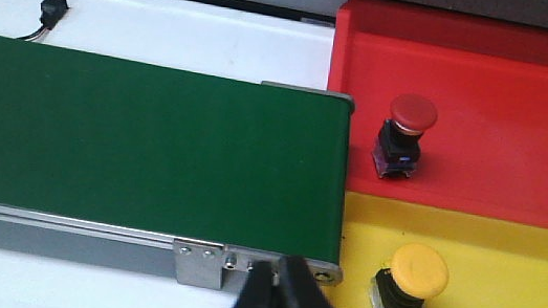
Q1. If you cropped rows off the bottom of the photo one at a time, which of the yellow button near column 418, row 267 or the red button near column 413, row 110 would disappear first?
A1. the yellow button

Q2. If every pixel's y were replaced by height minus y, which side would the red tray near column 518, row 149 land on, right or left?
A2. right

Q3. If the next step is grabbing the red button near column 413, row 110, which way, right or left in the camera image, should the gripper head?
A3. right

Q4. Using top-left origin pixel coordinates, which of the red button near column 413, row 110 or the yellow button near column 418, row 267 has the minimum vertical coordinate?
A4. the red button

Q5. If the gripper shifted slightly right, as seen from its camera, would its distance to the yellow button near column 418, row 267 become smaller or larger?
A5. smaller

Q6. The red button near column 413, row 110 should sit in the middle of the final image. Adding canvas is not allowed, only trimming: which side, left or right?
A6. left

